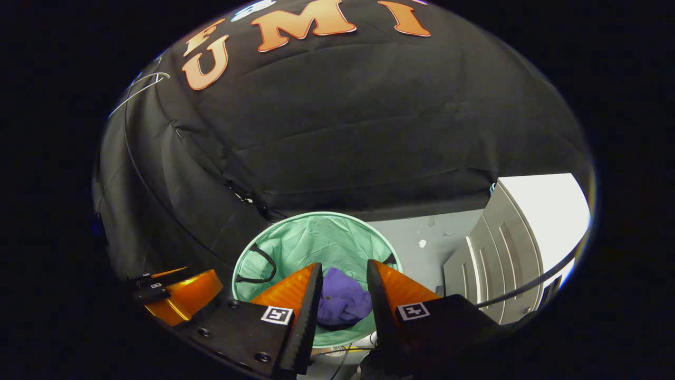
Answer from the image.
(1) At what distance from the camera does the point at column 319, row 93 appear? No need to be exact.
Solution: It's roughly 51 cm from the lens.
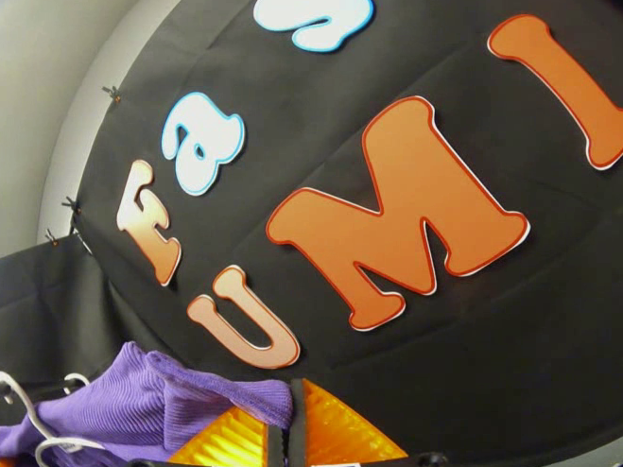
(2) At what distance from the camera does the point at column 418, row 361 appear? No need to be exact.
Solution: It's roughly 53 cm from the lens.
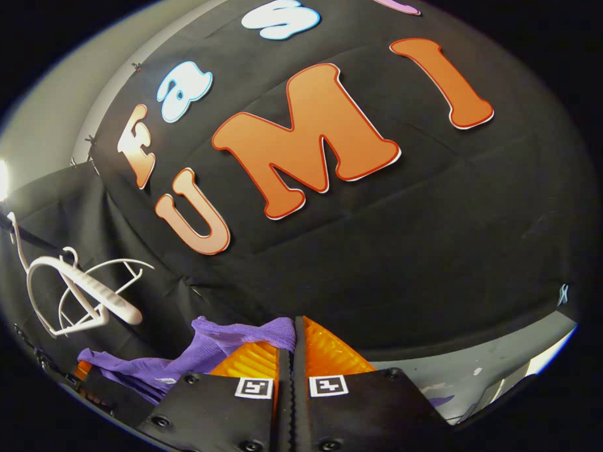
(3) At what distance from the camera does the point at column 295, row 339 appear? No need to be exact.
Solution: It's roughly 10 cm from the lens.
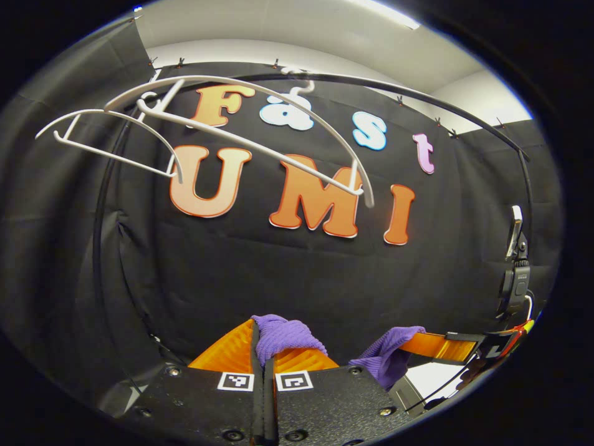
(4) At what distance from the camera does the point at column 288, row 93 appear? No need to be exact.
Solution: It's roughly 74 cm from the lens.
